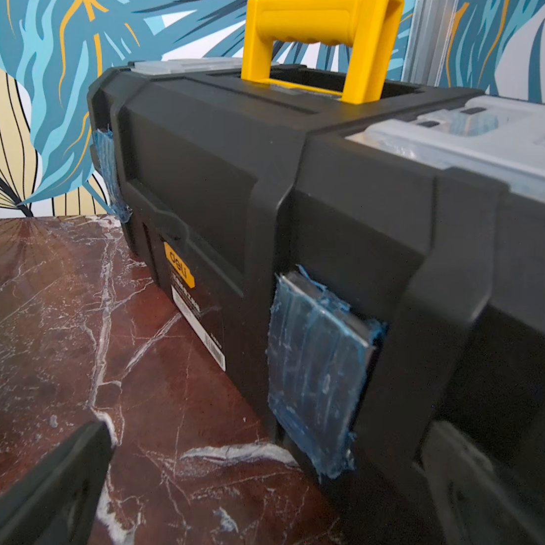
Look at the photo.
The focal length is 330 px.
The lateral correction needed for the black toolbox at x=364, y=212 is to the right.
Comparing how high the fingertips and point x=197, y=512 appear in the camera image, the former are higher.
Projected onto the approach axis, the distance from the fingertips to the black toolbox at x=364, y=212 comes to 4 centimetres.
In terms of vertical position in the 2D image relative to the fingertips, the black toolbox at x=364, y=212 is further up.
